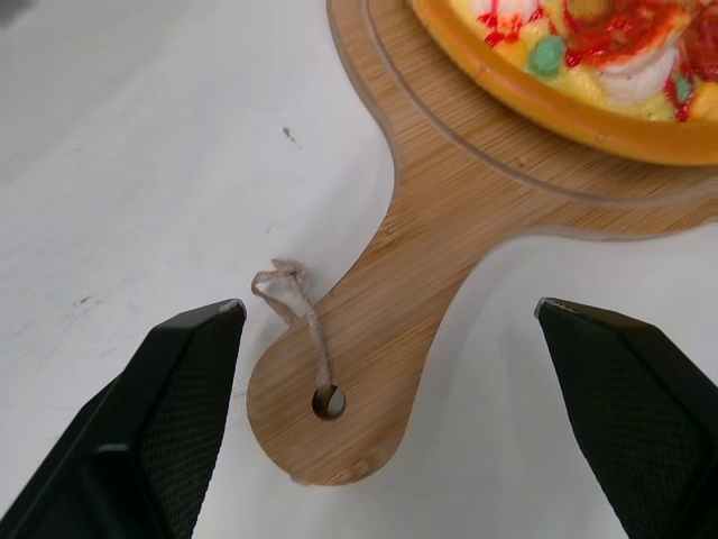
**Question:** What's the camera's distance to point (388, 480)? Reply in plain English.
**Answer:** The depth is 12.3 centimeters.

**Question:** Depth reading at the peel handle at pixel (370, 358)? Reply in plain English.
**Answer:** Maybe 12.4 centimeters.

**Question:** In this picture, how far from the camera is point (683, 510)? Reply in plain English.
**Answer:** Maybe 6.0 centimeters.

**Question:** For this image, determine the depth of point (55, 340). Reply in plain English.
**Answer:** 12.9 centimeters or so.

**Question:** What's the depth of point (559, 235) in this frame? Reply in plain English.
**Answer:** About 14.2 centimeters from the camera.

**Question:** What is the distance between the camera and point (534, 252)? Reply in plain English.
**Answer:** Roughly 14.2 centimeters from the viewpoint.

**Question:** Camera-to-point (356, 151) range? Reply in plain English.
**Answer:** I'd say 14.6 centimeters.

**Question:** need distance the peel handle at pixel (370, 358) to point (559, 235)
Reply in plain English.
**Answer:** I get 7.4 centimeters.

